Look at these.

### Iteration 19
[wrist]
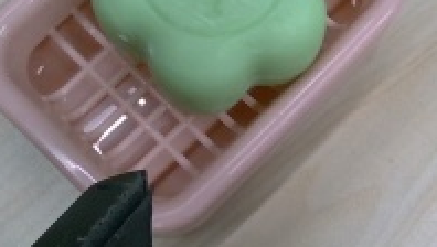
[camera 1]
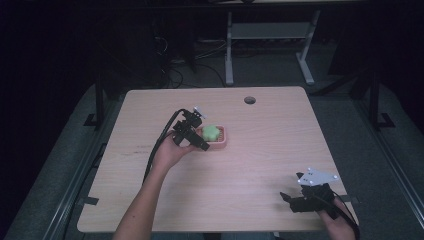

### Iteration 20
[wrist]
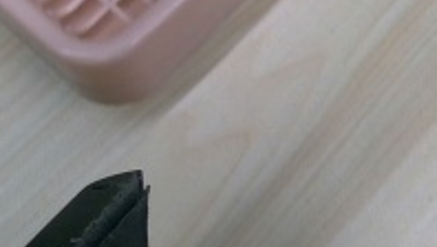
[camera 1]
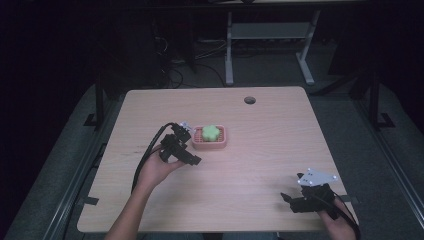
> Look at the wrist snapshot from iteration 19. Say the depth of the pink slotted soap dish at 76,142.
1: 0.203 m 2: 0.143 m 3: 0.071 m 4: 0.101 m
2: 0.143 m
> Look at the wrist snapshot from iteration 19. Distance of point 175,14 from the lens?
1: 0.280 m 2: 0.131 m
2: 0.131 m
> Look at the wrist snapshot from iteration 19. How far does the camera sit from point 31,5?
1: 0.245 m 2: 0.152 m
2: 0.152 m
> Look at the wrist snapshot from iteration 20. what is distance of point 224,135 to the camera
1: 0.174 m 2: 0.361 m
1: 0.174 m
